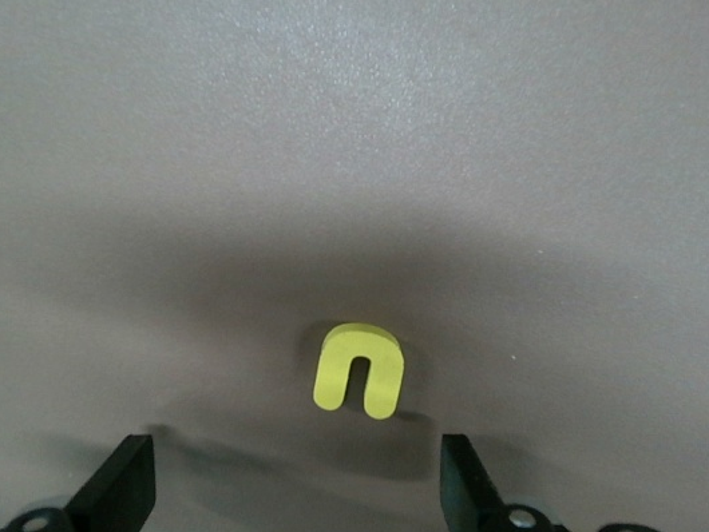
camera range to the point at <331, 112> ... 14 cm.
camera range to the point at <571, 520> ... 16 cm.
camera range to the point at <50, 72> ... 13 cm.
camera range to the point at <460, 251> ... 14 cm.
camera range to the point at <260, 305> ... 15 cm.
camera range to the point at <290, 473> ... 16 cm.
